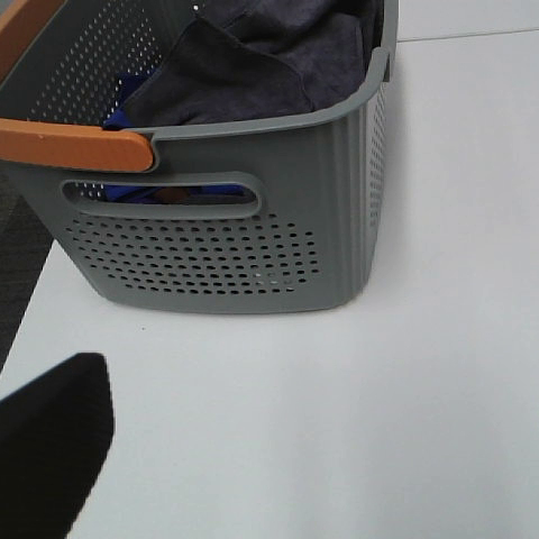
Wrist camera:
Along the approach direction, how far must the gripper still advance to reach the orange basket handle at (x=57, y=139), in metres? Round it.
Roughly 0.20m.
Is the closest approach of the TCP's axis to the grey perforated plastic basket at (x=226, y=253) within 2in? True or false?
false
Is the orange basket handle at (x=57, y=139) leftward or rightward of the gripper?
Should be left.
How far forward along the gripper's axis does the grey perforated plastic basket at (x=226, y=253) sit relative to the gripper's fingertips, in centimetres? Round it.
That'd be 24cm.
